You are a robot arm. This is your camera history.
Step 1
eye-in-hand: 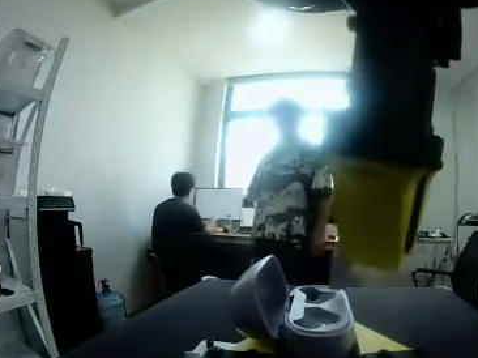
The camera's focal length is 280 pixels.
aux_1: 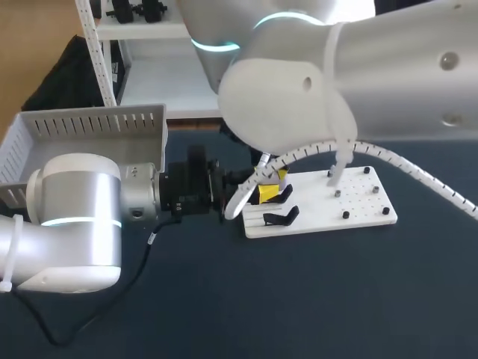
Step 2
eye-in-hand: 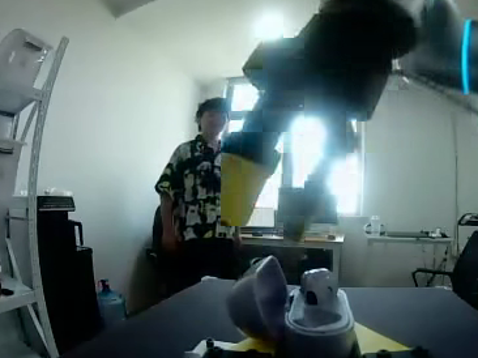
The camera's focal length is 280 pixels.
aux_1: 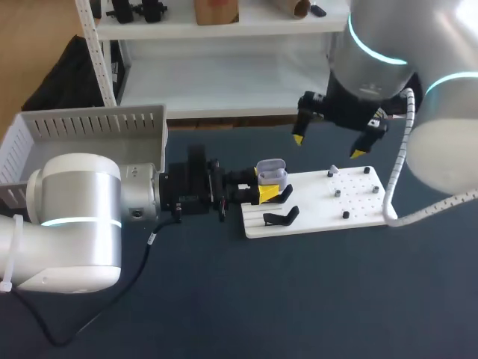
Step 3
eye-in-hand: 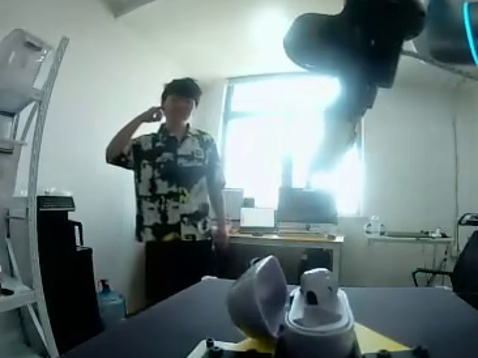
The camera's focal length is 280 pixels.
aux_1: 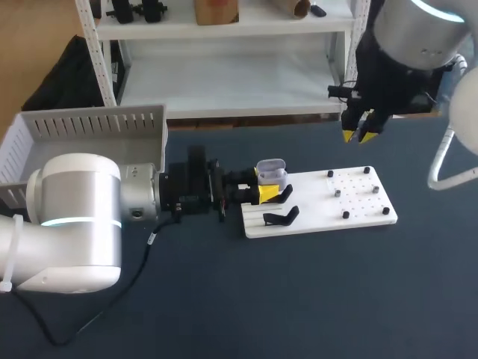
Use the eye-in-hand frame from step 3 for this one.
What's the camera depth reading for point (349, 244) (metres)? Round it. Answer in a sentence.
I'd estimate 2.4 m.

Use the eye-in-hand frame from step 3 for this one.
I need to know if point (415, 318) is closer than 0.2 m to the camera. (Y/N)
N

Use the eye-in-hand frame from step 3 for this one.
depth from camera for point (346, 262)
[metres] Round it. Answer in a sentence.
The depth is 2.4 m.

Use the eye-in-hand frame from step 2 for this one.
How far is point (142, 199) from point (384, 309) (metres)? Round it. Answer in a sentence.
They're about 2.3 m apart.

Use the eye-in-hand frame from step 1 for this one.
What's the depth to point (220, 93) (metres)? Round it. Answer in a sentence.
It's about 3.2 m away.

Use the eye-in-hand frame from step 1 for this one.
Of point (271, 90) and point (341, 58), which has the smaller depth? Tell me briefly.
Point (341, 58).

